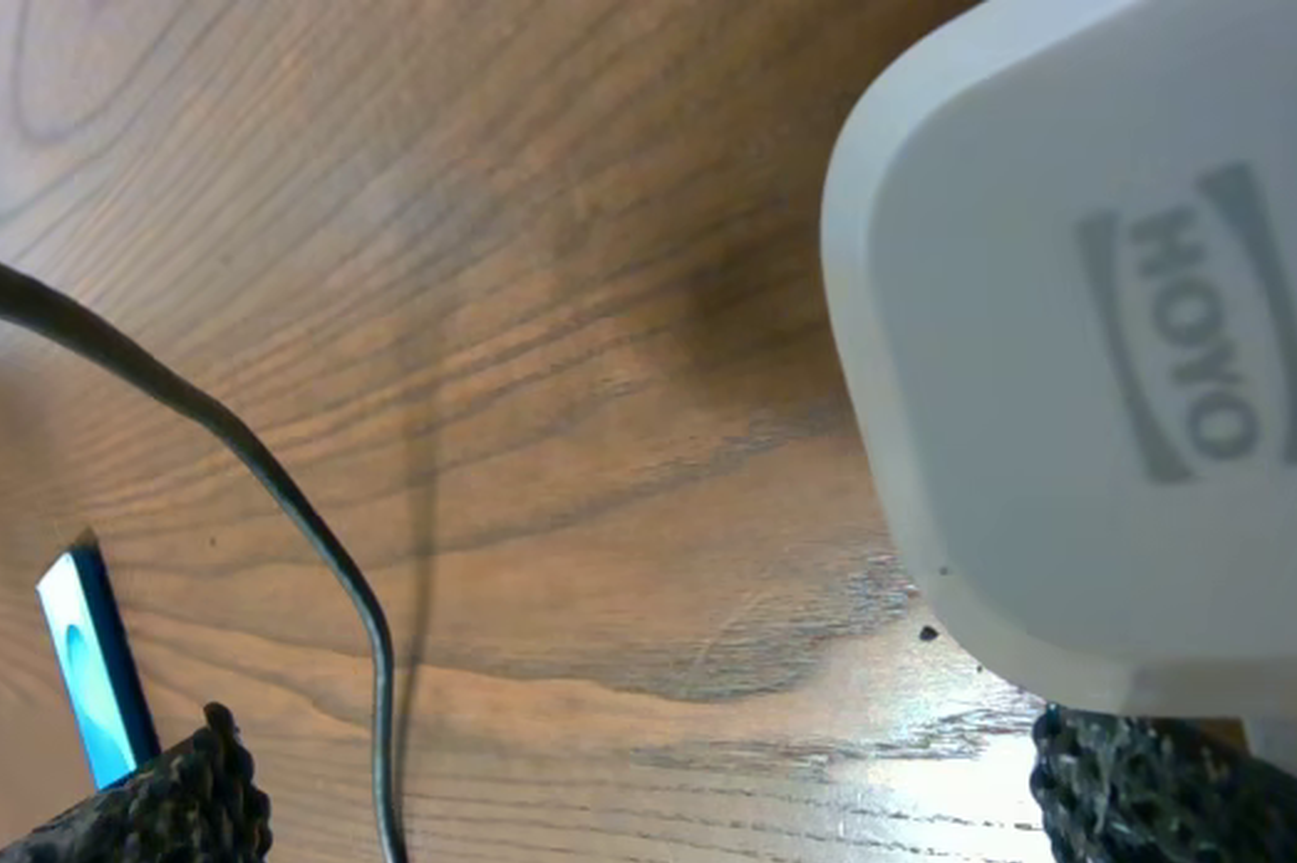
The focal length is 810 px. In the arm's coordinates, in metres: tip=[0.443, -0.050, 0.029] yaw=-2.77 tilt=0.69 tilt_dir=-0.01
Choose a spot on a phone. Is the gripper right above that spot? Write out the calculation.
Phone: at (75, 591)
Going straight down, the gripper lands at: (791, 619)
Error right in the image ≈ -0.322 m
Error up in the image ≈ -0.073 m (measured parallel to the ground, though from here the point appears above the landing spot)
Image right, in the arm's axes = (cos(yaw), sin(yaw)) = (cos(-2.77), sin(-2.77)) = (-0.932, -0.363)
Image up, in the arm's axes = (-sin(yaw), cos(yaw)) = (0.363, -0.932)
Move = error right × image right + error up × image up = -0.322 × (-0.932, -0.363) + (-0.073) × (0.363, -0.932) = (0.274, 0.185) m
Target = tip + move = (0.443, -0.050) + (0.274, 0.185) = (0.717, 0.135) m
Distance to move = √(0.274² + 0.185²) = 0.331 m
Lined up (within 0.02 m)? 0.331 ≥ 0.02, so no
